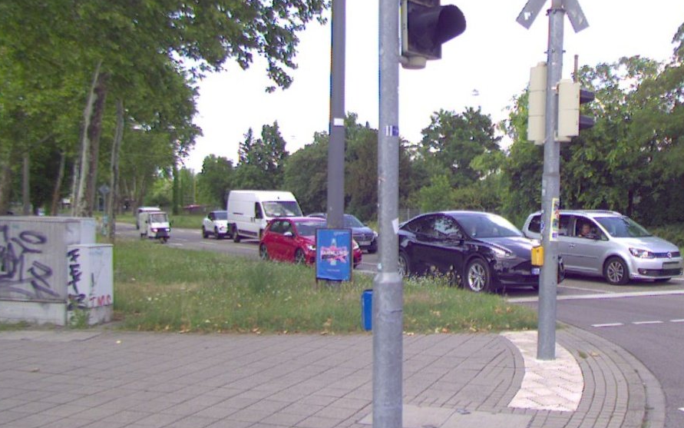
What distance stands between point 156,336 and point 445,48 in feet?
22.1

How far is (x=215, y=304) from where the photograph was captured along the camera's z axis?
37.6ft

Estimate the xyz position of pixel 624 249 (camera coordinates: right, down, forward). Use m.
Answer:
(6.22, 0.73, 16.13)

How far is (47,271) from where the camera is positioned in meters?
10.9

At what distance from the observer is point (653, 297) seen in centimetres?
1347

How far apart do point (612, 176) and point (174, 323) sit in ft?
110

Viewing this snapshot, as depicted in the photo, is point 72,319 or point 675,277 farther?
point 675,277

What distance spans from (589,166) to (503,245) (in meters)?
25.9

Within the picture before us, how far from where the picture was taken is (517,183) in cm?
4201

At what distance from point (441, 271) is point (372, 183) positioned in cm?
5719

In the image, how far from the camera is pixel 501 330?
32.6 feet

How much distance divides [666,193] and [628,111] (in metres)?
4.85

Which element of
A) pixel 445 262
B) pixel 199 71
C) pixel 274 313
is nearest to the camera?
pixel 274 313

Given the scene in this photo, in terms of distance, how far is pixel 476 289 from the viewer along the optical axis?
12789 mm

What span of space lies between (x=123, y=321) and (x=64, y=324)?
0.83m

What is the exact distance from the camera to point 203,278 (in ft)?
52.6

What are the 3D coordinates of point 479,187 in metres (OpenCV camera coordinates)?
(13.08, -2.45, 71.06)

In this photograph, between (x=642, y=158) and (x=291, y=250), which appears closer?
(x=291, y=250)

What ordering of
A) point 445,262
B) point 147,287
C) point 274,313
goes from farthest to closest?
point 445,262, point 147,287, point 274,313

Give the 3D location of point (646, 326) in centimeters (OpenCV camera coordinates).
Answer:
(419, 149, 1004)

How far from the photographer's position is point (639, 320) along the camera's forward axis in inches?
417

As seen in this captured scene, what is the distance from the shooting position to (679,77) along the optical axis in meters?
35.3

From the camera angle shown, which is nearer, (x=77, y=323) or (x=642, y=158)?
(x=77, y=323)
